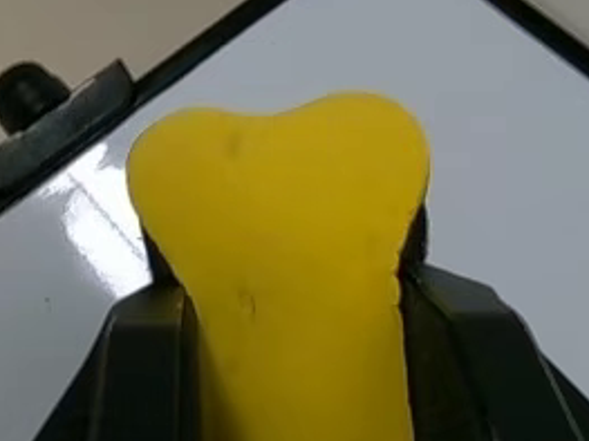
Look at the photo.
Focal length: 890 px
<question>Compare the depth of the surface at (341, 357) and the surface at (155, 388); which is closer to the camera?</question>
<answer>the surface at (155, 388)</answer>
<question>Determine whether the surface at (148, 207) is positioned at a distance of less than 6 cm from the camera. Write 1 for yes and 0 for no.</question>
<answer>0</answer>
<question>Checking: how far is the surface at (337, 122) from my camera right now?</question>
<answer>11.4 cm</answer>
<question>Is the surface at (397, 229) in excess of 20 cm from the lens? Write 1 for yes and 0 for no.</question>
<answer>0</answer>
